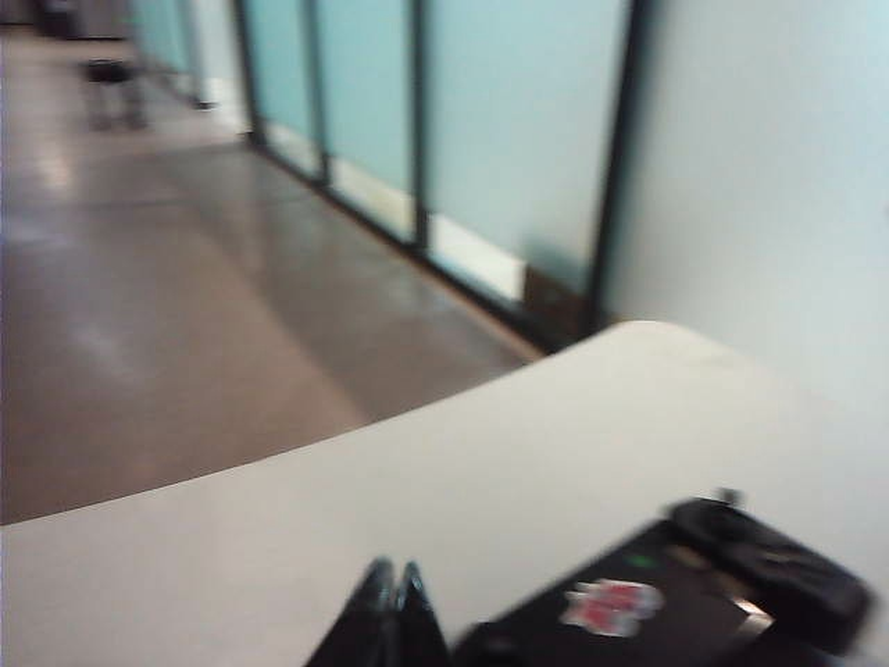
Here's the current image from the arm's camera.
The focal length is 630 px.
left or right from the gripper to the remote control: Right.
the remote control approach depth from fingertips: 0.170 metres.
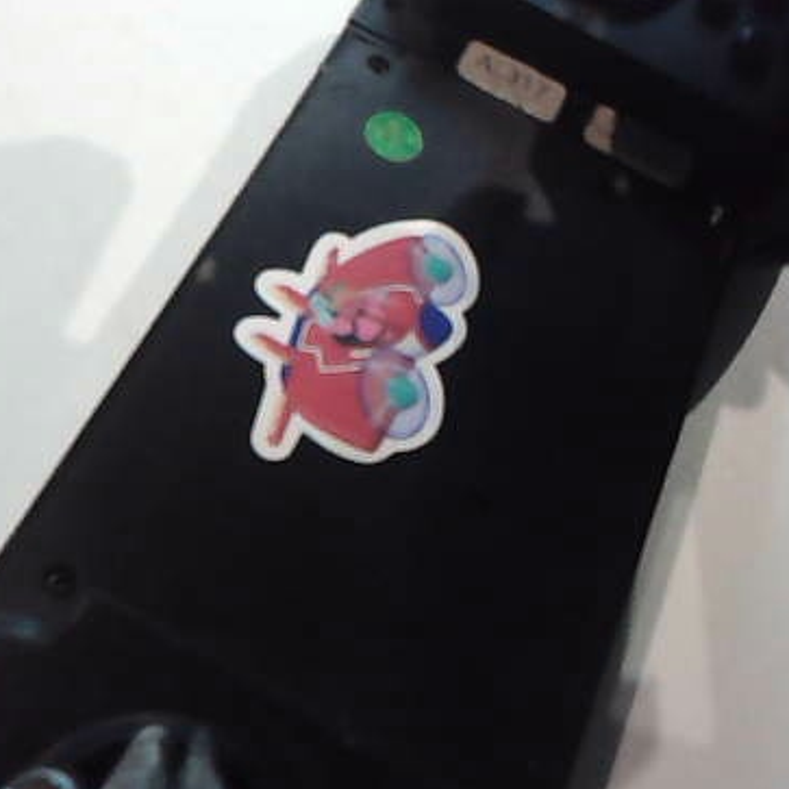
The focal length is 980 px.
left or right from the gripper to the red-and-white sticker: Right.
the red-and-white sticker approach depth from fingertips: 0.070 metres.
